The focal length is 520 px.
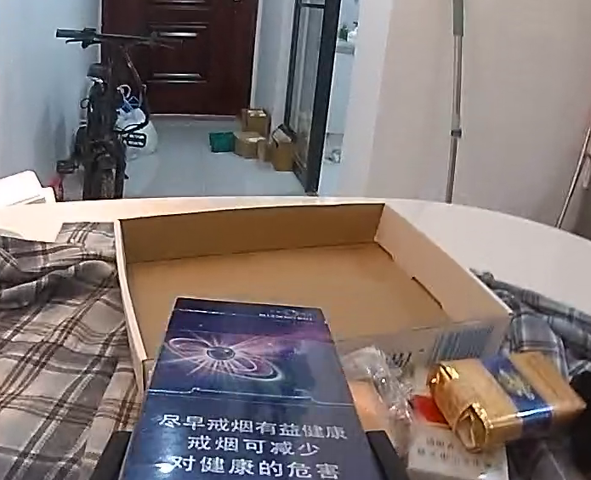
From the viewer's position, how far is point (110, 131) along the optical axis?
2379 mm

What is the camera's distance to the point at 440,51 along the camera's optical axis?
5.112ft

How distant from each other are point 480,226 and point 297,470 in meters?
0.58

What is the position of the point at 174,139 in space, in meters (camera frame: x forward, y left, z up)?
(3.598, 0.840, 0.724)

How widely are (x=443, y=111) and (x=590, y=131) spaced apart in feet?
2.20

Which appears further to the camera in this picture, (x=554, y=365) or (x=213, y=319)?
(x=554, y=365)

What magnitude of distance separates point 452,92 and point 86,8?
8.649 ft

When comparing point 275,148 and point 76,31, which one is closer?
point 76,31

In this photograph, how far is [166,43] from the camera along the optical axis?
12.760ft

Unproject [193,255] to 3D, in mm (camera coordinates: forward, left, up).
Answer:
(426, 84, -12)

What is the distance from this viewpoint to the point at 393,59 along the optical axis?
60.81 inches

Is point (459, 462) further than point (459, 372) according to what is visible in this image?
No

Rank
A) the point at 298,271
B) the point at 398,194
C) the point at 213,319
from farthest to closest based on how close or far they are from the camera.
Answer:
the point at 398,194 → the point at 298,271 → the point at 213,319

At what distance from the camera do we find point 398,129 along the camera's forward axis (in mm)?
1643

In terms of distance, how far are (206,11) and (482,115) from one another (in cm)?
290.2

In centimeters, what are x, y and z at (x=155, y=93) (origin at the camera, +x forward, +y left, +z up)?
(404.4, 111.3, 121.4)

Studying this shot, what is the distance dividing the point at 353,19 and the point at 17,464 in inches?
105.07

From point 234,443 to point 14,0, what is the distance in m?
2.14

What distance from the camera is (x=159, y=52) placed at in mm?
3910

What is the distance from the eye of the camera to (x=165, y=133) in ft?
12.17

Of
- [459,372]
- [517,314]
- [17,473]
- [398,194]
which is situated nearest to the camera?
[17,473]

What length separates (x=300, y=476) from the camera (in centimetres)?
8.8

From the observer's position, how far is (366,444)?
3.96 inches
